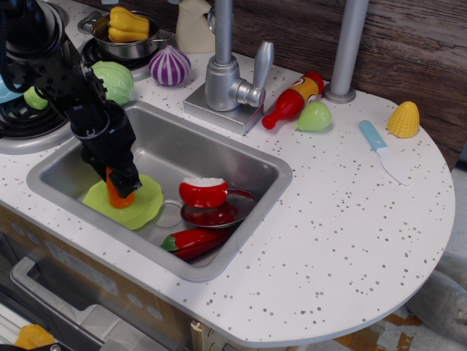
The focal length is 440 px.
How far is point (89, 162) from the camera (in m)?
0.518
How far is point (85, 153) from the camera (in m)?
0.506
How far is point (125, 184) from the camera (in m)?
0.493
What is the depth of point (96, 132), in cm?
44.2
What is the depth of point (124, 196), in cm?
51.2
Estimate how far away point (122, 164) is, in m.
0.474
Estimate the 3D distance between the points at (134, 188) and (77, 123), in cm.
9.3
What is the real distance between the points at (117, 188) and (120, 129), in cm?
7.0
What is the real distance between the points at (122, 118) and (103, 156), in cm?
4.5
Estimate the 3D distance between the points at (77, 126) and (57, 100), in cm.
3.1
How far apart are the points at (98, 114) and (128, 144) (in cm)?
6.4
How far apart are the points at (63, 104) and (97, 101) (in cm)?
3.1
